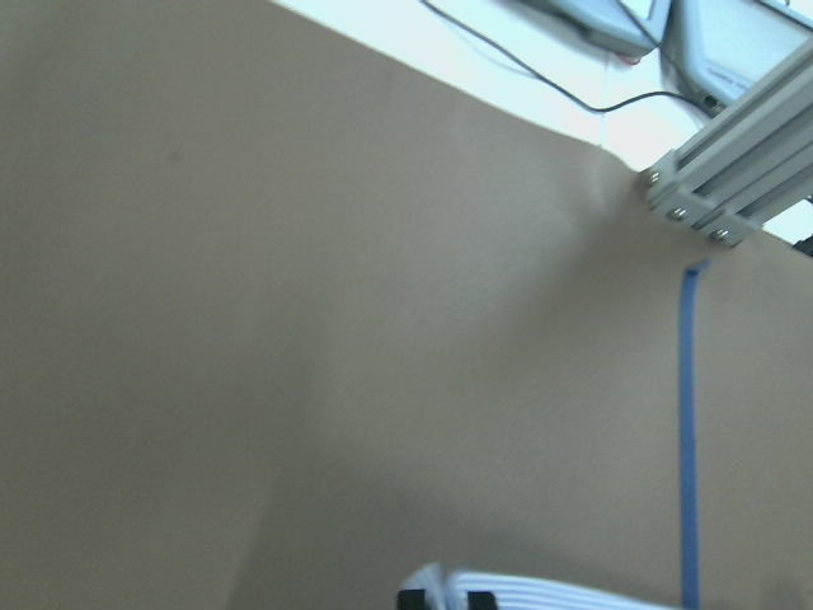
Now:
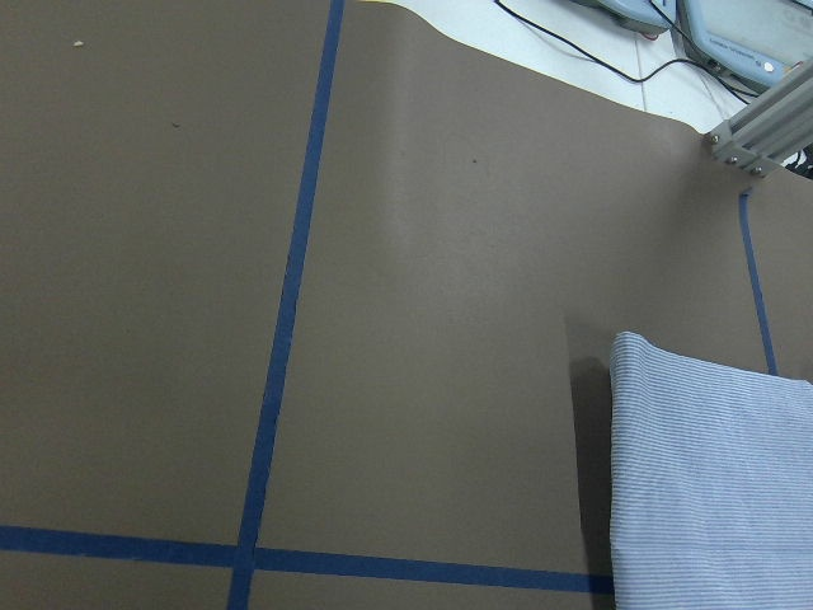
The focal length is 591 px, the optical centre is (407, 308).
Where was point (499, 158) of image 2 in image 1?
[229, 158]
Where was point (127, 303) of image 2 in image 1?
out of view
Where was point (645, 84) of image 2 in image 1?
[607, 115]
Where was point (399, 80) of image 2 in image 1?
[76, 17]
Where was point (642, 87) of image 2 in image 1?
[601, 118]
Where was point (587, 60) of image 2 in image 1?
[524, 74]
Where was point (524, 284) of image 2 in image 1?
[185, 380]
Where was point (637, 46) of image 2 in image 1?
[606, 68]
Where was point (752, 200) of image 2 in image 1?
[706, 281]
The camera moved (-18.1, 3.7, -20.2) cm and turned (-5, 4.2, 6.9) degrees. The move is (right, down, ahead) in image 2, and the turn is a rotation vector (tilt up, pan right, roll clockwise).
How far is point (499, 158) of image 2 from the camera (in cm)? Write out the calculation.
In image 1: (229, 158)
Lens distortion: small
With the camera's turn undone = (229, 158) rotated by (5, -4.2, -6.9) degrees = (154, 124)
Disparity in x = 154 - 499 = -345 px
Pixels from centre = 154 - 407 = -253 px
Depth = (focal length * move right - pixels from centre * move ahead) / disparity = (591 * (-18.1) - (-253) * (-20.2)) / (-345) = (-10697.1 - 5110.6) / (-345) = -15807.7 / (-345) = 45.8 cm
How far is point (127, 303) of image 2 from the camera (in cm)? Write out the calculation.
In image 1: out of view, so can't triangulate
Estimated depth ≈ 31.5 cm
